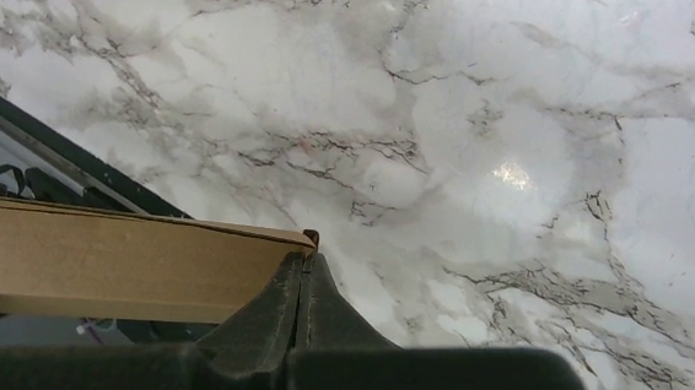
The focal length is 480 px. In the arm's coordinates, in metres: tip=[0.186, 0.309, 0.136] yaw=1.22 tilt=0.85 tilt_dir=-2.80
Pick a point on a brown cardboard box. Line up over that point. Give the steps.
Brown cardboard box: pixel (46, 258)
Where the gripper would land: (450, 191)
Offset right in the image ≈ -0.056 m
Offset up in the image ≈ 0.006 m (measured parallel to the ground, though from here the point appears below the landing spot)
Image right, in the arm's axes = (cos(yaw), sin(yaw)) = (cos(1.22), sin(1.22)) = (0.344, 0.939)
Image up, in the arm's axes = (-sin(yaw), cos(yaw)) = (-0.939, 0.344)
Move = offset right * image right + offset up * image up = -0.056 * (0.344, 0.939) + 0.006 * (-0.939, 0.344) = (-0.025, -0.051) m
Goal = tip + move = (0.186, 0.309) + (-0.025, -0.051) = (0.161, 0.258) m
Distance to move = sqrt((-0.025)^2 + (-0.051)^2) = 0.057 m
Lined up before the move (within 0.02 m)? 0.057 >= 0.02, so no
